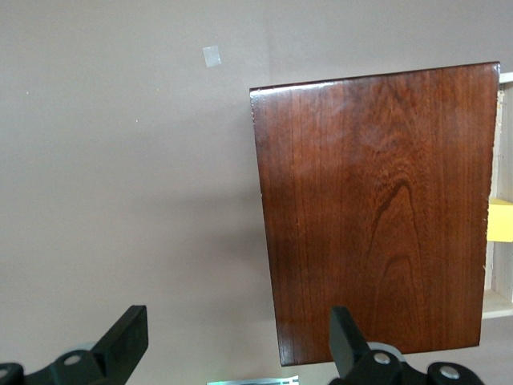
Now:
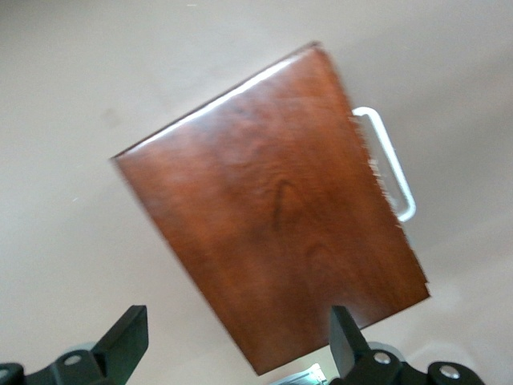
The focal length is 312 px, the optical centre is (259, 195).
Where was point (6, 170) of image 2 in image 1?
[79, 62]
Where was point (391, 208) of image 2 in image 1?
[486, 248]
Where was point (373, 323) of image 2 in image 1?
[414, 352]
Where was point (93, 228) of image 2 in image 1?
[141, 157]
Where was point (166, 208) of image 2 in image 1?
[280, 161]
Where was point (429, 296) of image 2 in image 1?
[477, 345]
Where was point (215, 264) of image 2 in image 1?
[298, 237]
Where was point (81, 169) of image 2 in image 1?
[157, 94]
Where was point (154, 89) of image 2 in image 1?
[268, 47]
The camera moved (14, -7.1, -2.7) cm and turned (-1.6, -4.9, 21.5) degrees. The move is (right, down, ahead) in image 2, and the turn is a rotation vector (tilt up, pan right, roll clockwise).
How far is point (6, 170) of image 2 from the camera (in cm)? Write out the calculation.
In image 1: (79, 62)
Lens distortion: small
Without the rotation = (79, 62) rotated by (1.6, 4.9, -21.5) degrees = (75, 126)
Shift in x = 75 − 6 = 69 px
Pixels from centre = 75 − 259 = -184 px
Depth = (focal length × move right − pixels from centre × move ahead) ÷ shift = (312 × 14 − (-184) × (-2.7)) ÷ 69 = (4368 − 496.8) ÷ 69 = 3871.2 ÷ 69 = 56.1 cm
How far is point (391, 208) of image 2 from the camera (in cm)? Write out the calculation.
In image 1: (486, 248)
Lens distortion: small
Without the rotation = (486, 248) rotated by (1.6, 4.9, -21.5) degrees = (531, 145)
Shift in x = 531 − 391 = 140 px
Pixels from centre = 531 − 259 = 272 px
Depth = (focal length × move right − pixels from centre × move ahead) ÷ shift = (312 × 14 − 272 × (-2.7)) ÷ 140 = (4368 − (-734.4)) ÷ 140 = 5102.4 ÷ 140 = 36.4 cm
